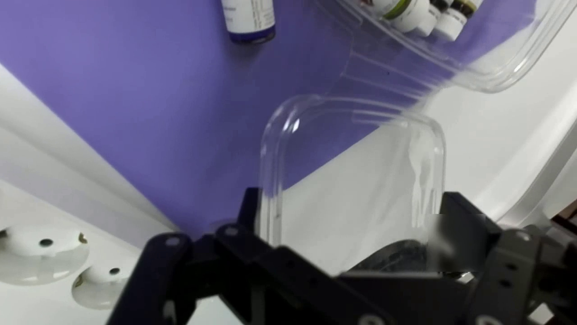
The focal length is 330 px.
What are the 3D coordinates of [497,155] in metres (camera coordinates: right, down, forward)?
(0.239, -0.009, 0.382)

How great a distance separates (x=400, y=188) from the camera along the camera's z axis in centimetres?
32.7

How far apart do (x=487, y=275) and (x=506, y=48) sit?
0.272 meters

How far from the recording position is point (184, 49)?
0.557 ft

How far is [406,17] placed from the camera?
18.7cm

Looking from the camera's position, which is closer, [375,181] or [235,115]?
[235,115]

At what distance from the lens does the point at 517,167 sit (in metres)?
0.421

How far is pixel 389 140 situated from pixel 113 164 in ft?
0.681

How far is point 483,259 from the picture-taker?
126 mm

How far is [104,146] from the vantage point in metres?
0.177

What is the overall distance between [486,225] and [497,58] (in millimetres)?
224

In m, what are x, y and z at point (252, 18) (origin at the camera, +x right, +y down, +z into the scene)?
(-0.017, -0.067, 0.151)

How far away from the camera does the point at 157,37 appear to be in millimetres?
161

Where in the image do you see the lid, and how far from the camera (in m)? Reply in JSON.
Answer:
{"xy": [351, 157], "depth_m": 0.270}

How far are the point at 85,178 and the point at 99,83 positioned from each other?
5.3 cm

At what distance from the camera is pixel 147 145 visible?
18.7 centimetres

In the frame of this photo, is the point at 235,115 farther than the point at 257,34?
Yes

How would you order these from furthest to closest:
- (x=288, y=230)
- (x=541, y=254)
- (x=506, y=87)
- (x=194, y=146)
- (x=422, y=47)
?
(x=506, y=87)
(x=288, y=230)
(x=422, y=47)
(x=194, y=146)
(x=541, y=254)
